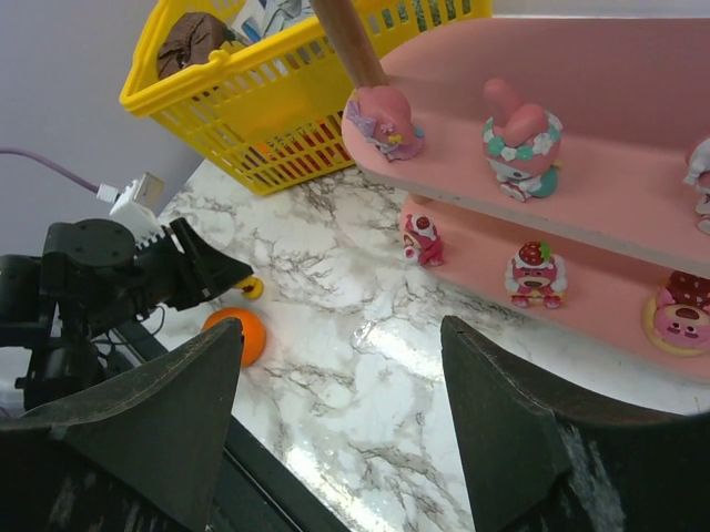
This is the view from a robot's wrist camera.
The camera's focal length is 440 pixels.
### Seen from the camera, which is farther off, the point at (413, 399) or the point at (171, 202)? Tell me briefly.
Looks like the point at (171, 202).

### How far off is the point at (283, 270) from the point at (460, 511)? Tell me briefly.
About 365 millimeters, straight-line.

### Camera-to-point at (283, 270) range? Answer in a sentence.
It's 606 millimeters away.

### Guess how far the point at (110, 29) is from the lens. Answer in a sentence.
The camera is 674 millimeters from the point at (110, 29).

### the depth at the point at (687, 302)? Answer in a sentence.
It's 323 millimeters away.

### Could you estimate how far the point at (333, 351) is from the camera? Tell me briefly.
511 millimeters.

